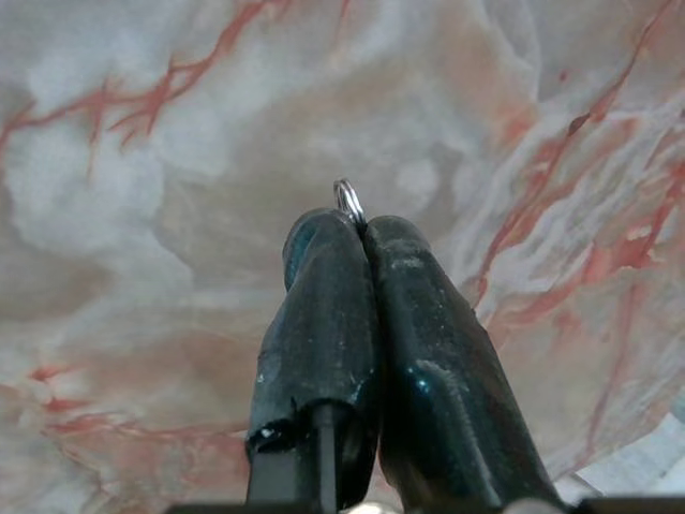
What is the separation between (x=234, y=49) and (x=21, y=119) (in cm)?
8.0

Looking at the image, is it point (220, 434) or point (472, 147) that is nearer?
point (472, 147)

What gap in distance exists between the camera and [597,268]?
0.326 meters

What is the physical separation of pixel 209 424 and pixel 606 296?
0.321 metres

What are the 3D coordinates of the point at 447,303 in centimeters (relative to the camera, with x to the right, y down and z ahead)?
(1.6, 0.7, 6.4)

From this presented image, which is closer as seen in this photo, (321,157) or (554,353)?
(321,157)

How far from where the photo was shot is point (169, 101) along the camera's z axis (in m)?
0.164

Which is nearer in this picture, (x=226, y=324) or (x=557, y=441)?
(x=226, y=324)

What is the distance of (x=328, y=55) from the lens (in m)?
0.176

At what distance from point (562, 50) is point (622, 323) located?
0.278m

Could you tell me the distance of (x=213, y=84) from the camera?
0.545ft

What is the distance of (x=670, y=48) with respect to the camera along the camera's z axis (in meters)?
0.240

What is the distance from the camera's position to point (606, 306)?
14.22 inches

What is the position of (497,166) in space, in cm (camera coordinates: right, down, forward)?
(8.7, -5.1, 23.9)

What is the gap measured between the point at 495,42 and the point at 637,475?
0.940 meters

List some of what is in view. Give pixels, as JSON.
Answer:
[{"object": "small metal ring", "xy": [347, 197]}]

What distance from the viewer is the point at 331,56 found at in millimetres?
177

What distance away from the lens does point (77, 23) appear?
0.465 feet
